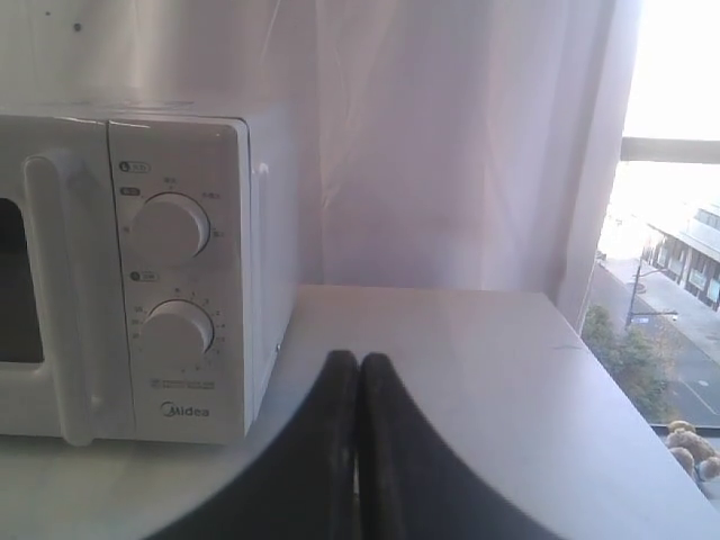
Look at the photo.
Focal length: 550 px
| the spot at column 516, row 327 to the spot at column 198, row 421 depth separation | 10.7 in |
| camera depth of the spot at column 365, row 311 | 28.4 in |
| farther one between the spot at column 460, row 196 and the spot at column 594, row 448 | the spot at column 460, row 196 |
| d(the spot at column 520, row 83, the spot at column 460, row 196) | 6.7 in |
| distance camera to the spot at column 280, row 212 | 21.6 in |
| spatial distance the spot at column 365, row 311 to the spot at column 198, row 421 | 13.1 in |
